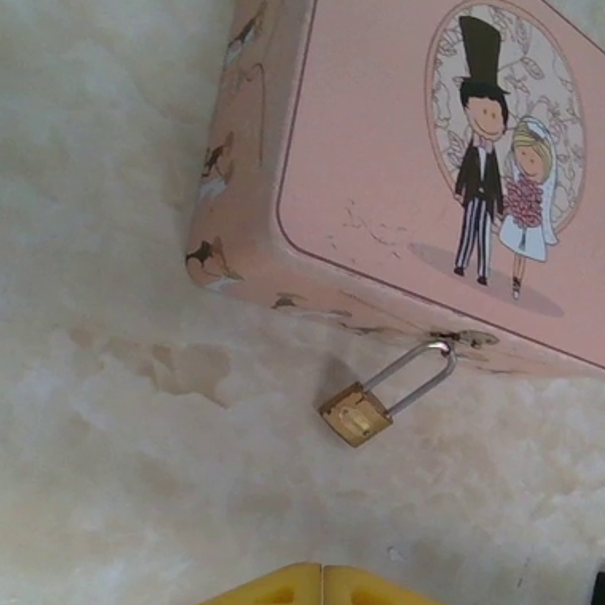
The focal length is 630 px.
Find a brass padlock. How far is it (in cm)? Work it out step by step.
Location: (355, 416)
Opposite edges: (334, 429), (455, 349)
Apparent size = √((455 − 334)² + (429 − 349)²) = 145 px
Physical size ≈ 7.3 cm
Depth = focal length × physical size / apparent size = 630 × 7.3 / 145 = 31.7 cm
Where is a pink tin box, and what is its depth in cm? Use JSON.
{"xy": [427, 169], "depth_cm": 26.4}
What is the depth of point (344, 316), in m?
0.305
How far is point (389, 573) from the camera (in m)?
0.354
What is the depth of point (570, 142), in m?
0.322
